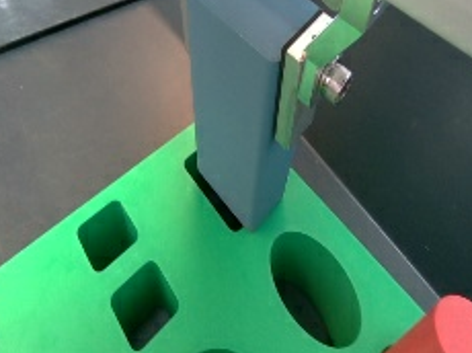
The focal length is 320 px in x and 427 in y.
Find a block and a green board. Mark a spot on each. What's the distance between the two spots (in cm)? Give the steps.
Block: at (243, 17), depth ≈ 11.8 cm
Green board: at (144, 294), depth ≈ 19.0 cm
Offset across the image ≈ 11.7 cm
Depth offset = 19.0 − 11.8 = 7.2 cm
Distance = √(offset across the image² + depth offset²) = √(11.7² + 7.2²) = 13.7 cm
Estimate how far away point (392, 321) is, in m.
0.167
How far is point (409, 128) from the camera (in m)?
0.227
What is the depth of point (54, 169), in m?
0.262
